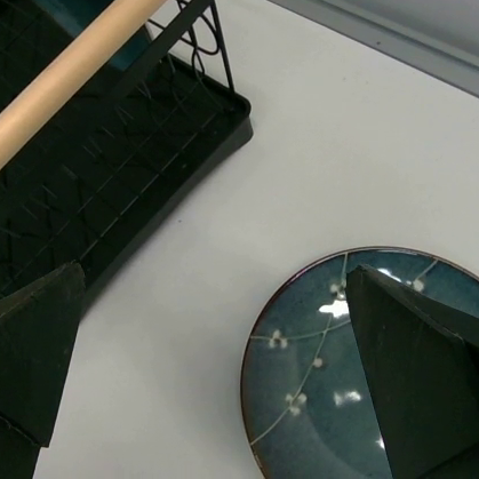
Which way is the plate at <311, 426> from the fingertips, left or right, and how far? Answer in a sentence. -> Seen from the wrist camera, the plate at <311, 426> is offset from the fingertips by 6.9 cm right.
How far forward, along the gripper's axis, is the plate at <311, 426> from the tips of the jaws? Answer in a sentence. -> Counting only the direction the gripper points, the plate at <311, 426> is ahead of the jaw tips by 1.3 cm.
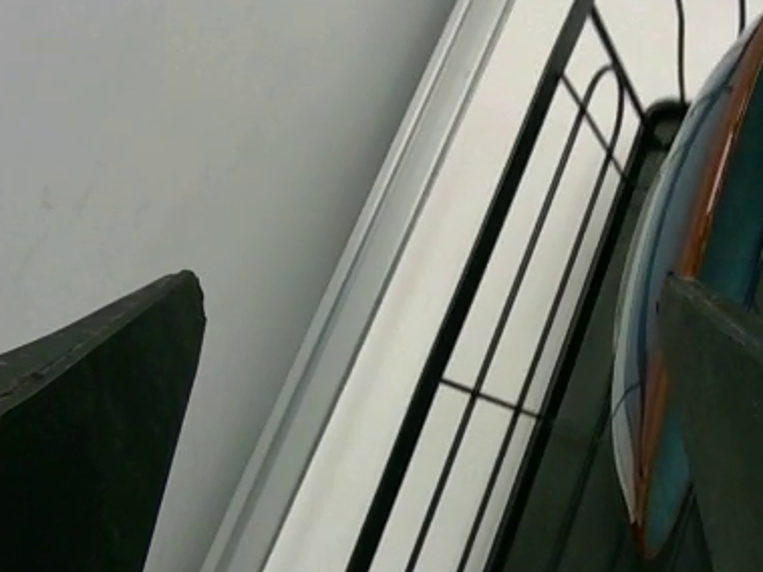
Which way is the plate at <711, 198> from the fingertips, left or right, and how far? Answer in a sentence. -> Seen from the wrist camera, the plate at <711, 198> is offset from the fingertips by 7.6 cm right.
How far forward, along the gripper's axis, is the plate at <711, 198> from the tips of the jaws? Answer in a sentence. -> Counting only the direction the gripper points, the plate at <711, 198> is ahead of the jaw tips by 5.8 cm.
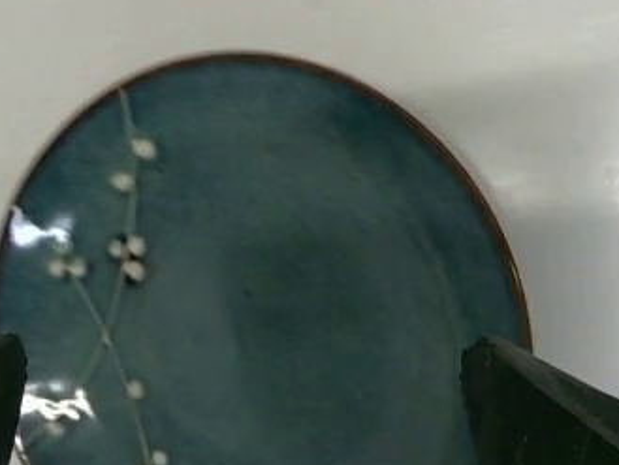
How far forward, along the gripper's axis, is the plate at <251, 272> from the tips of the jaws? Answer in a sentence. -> Counting only the direction the gripper points, the plate is ahead of the jaw tips by 9.3 cm.
